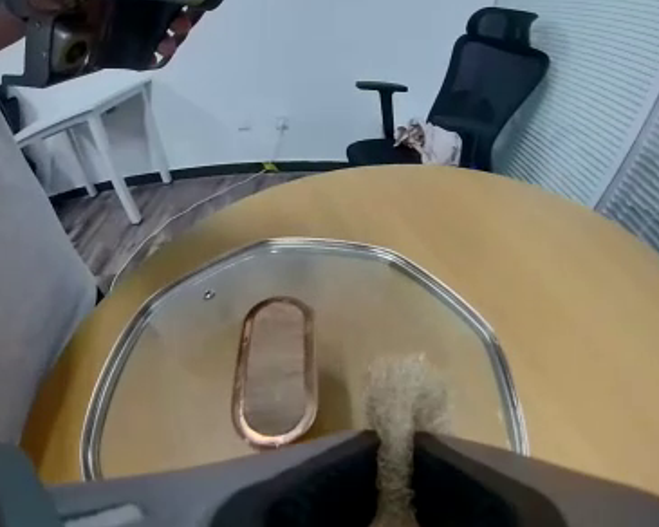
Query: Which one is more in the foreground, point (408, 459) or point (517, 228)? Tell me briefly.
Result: I'd say point (408, 459).
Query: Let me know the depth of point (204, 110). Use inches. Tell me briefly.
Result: The camera is 69.4 inches from point (204, 110).
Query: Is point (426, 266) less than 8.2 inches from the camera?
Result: no
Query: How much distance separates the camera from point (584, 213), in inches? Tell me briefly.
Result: About 14.5 inches from the camera.
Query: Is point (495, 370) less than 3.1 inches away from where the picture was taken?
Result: no
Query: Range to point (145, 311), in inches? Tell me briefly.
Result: Looks like 8.7 inches.
